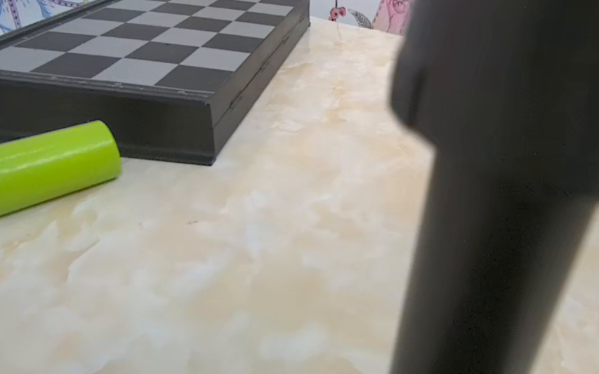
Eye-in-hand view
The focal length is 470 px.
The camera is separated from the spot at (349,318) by 7.7 inches.
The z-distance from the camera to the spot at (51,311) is 8.3 inches.
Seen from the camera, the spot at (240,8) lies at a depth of 17.6 inches.
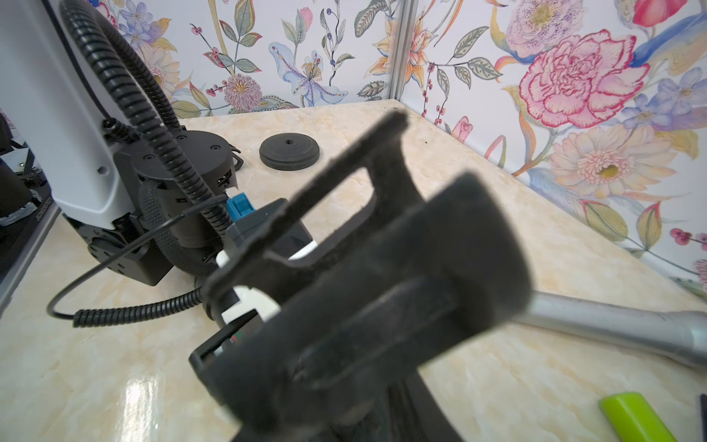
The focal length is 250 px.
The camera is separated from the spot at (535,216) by 15.4 inches.
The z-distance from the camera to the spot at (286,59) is 24.8 inches.
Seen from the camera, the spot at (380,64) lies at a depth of 28.6 inches.
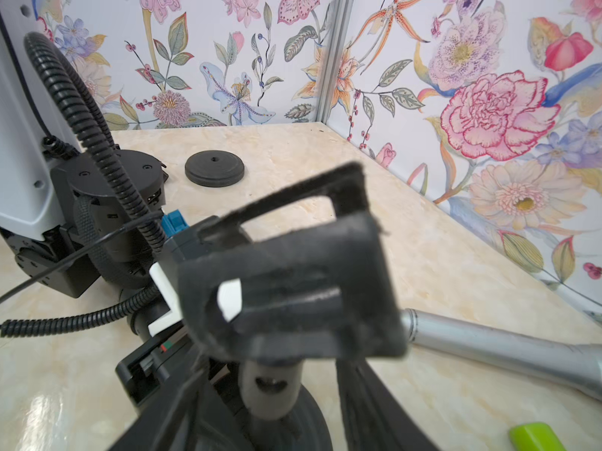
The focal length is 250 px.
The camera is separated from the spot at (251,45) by 24.3 inches.
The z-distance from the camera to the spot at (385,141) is 25.2 inches.
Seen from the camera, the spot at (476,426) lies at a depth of 9.7 inches.
